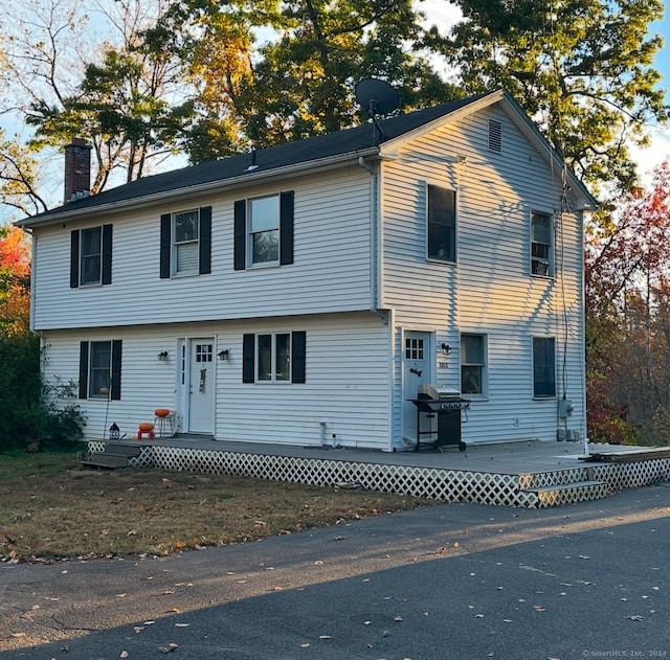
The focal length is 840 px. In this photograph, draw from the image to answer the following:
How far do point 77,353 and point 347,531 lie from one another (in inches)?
506

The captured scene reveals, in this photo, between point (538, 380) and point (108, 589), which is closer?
point (108, 589)

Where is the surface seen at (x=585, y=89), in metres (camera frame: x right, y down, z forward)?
(8.31, -7.98, 27.92)

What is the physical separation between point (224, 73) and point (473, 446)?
22.2 metres

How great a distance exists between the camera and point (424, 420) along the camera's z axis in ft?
50.3

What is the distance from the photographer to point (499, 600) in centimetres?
654

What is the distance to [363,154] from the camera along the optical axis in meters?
14.3

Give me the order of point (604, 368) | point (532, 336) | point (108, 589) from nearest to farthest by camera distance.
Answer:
point (108, 589), point (532, 336), point (604, 368)

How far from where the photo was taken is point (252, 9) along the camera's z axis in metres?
32.0

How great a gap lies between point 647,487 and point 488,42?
18.1m

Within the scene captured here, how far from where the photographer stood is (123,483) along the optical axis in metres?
13.8

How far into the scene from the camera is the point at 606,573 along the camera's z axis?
750cm

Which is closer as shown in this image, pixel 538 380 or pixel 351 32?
pixel 538 380

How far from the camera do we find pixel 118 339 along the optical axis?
1972cm

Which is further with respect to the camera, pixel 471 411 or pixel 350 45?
pixel 350 45

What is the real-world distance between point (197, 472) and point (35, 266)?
8.76 metres

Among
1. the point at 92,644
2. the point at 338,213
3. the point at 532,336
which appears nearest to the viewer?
the point at 92,644

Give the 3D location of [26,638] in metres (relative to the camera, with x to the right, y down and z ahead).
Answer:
(-2.05, 2.05, 5.59)

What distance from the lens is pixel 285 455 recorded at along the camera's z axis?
559 inches

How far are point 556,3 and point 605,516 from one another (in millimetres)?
20496

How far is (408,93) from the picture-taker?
27281 mm

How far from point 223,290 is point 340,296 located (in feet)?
10.1

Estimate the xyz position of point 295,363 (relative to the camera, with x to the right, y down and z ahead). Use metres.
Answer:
(-0.75, 0.64, 16.12)
